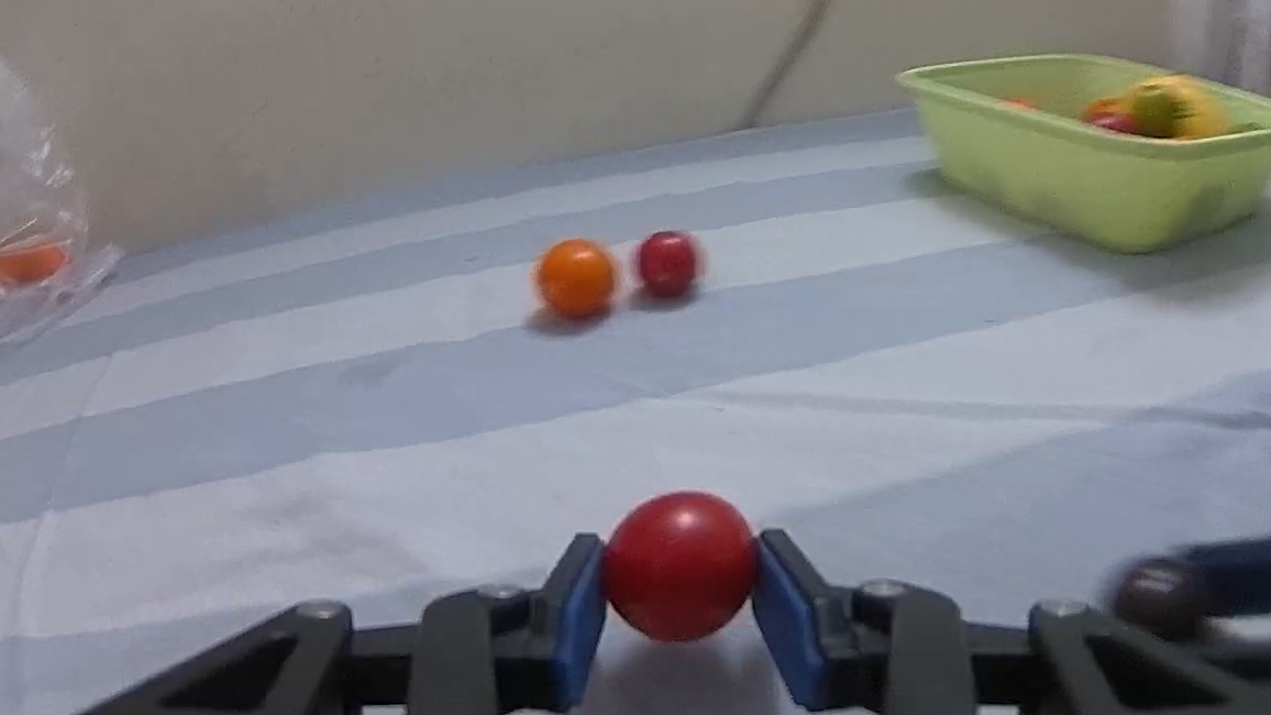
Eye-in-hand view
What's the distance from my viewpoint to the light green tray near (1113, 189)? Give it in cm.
I'd say 28.7 cm.

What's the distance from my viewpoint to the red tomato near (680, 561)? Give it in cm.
I'd say 13.3 cm.

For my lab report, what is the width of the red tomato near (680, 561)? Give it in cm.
Roughly 2.7 cm.

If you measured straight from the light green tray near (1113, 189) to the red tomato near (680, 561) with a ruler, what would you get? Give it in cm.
Roughly 25.0 cm in a straight line.

